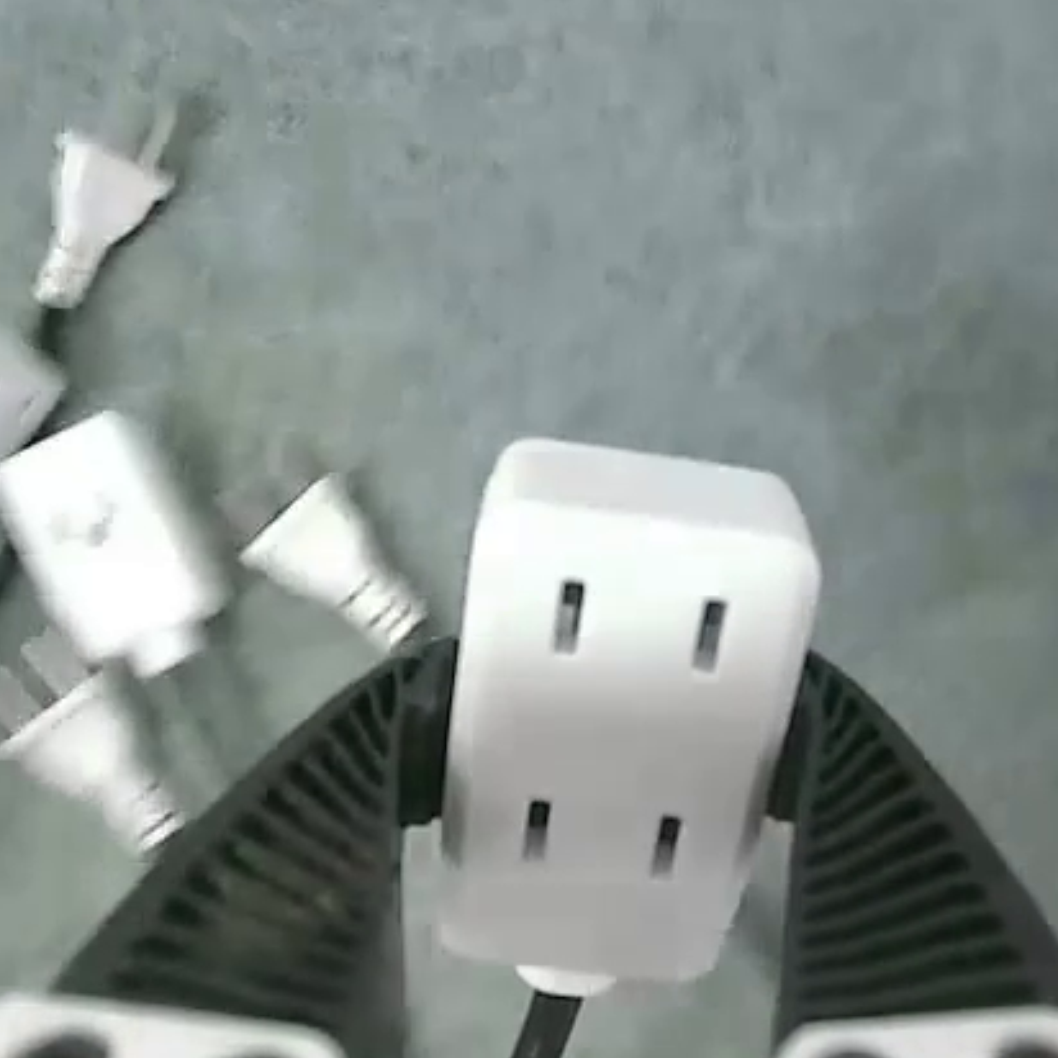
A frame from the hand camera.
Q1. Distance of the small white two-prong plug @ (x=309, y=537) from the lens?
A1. It's about 26.5 cm away.

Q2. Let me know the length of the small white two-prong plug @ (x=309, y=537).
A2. Maybe 4.6 cm.

